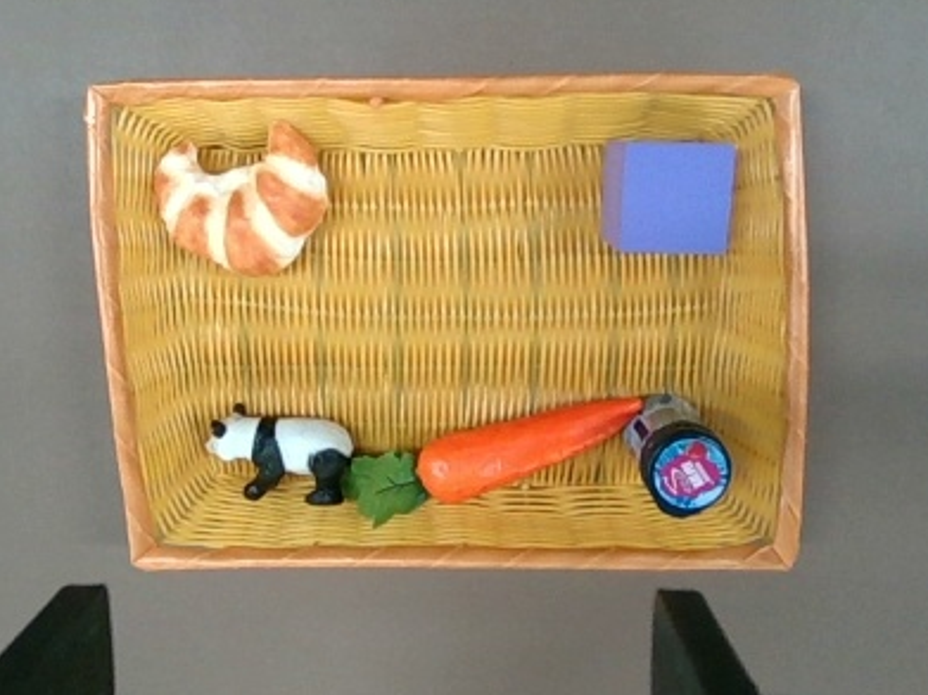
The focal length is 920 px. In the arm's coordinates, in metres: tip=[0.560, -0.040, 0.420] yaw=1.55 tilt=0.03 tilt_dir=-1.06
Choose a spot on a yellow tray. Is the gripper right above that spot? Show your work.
Yellow tray: at (456, 297)
Where the gripper would land: (440, 327)
Error right in the image ≈ 0.011 m
Error up in the image ≈ 0.018 m
Image right, in the arm's axes = (cos(yaw), sin(yaw)) = (cos(1.55), sin(1.55)) = (0.021, 1.000)
Image up, in the arm's axes = (-sin(yaw), cos(yaw)) = (-1.000, 0.021)
Move = error right × image right + error up × image up = 0.011 × (0.021, 1.000) + 0.018 × (-1.000, 0.021) = (-0.018, 0.011) m
Target = tip + move = (0.560, -0.040) + (-0.018, 0.011) = (0.542, -0.029) m
Length of the move = √((-0.018)² + 0.011²) = 0.021 m
Lined up (within 0.02 m)? 0.021 ≥ 0.02, so no
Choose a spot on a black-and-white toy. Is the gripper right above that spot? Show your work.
Black-and-white toy: at (307, 447)
Where the gripper would land: (440, 327)
Error right in the image ≈ -0.082 m
Error up in the image ≈ -0.069 m
Image right, in the arm's axes = (cos(yaw), sin(yaw)) = (cos(1.55), sin(1.55)) = (0.021, 1.000)
Image up, in the arm's axes = (-sin(yaw), cos(yaw)) = (-1.000, 0.021)
Move = error right × image right + error up × image up = -0.082 × (0.021, 1.000) + (-0.069) × (-1.000, 0.021) = (0.067, -0.083) m
Target = tip + move = (0.560, -0.040) + (0.067, -0.083) = (0.627, -0.123) m
Length of the move = √(0.067² + (-0.083)²) = 0.107 m
Lined up (within 0.02 m)? 0.107 ≥ 0.02, so no
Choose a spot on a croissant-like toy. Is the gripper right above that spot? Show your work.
Croissant-like toy: at (250, 217)
Where the gripper would land: (440, 327)
Error right in the image ≈ -0.107 m
Error up in the image ≈ 0.072 m
Image right, in the arm's axes = (cos(yaw), sin(yaw)) = (cos(1.55), sin(1.55)) = (0.021, 1.000)
Image up, in the arm's axes = (-sin(yaw), cos(yaw)) = (-1.000, 0.021)
Move = error right × image right + error up × image up = -0.107 × (0.021, 1.000) + 0.072 × (-1.000, 0.021) = (-0.074, -0.105) m
Target = tip + move = (0.560, -0.040) + (-0.074, -0.105) = (0.486, -0.145) m
Length of the move = √((-0.074)² + (-0.105)²) = 0.128 m
Lined up (within 0.02 m)? 0.128 ≥ 0.02, so no
